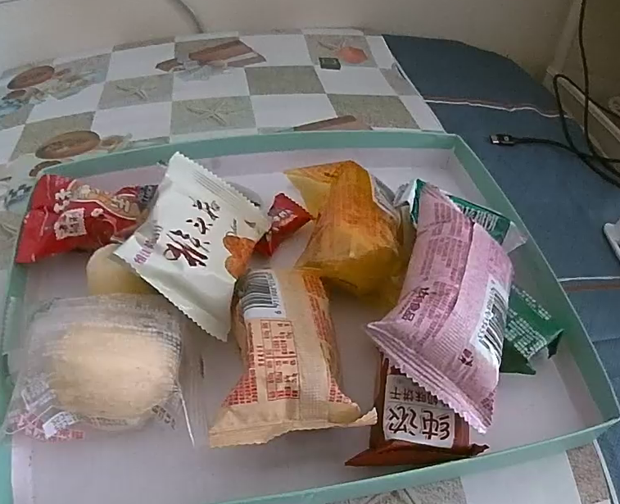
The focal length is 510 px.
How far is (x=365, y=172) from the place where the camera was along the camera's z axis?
273 millimetres

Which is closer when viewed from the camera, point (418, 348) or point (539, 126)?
point (418, 348)

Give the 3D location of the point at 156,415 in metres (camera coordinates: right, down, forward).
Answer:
(-0.064, 0.067, 0.195)

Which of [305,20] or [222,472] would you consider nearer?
[222,472]

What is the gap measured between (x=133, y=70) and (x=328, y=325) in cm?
37.1

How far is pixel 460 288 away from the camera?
19.4 cm

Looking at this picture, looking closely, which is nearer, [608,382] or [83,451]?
[83,451]

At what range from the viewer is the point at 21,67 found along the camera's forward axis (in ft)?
1.59

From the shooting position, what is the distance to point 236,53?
486 millimetres

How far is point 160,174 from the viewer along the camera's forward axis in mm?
324

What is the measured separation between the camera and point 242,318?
0.21 meters

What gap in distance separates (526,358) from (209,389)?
0.15 m

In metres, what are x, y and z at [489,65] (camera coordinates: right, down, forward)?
(0.212, -0.237, 0.556)

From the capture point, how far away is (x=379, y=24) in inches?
22.33

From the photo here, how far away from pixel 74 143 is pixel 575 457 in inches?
15.97

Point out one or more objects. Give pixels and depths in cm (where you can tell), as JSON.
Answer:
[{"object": "shallow teal tray", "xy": [300, 501], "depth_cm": 18.0}, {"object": "orange packet", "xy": [288, 357], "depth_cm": 19.4}, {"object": "pink packet", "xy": [452, 308], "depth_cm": 18.7}, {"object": "red packet", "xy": [79, 218], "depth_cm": 24.8}, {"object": "brown bar", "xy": [419, 435], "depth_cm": 19.3}, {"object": "clear-wrapped round bun", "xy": [104, 370]}]

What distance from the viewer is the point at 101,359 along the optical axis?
0.18m

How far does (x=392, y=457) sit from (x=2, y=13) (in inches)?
22.53
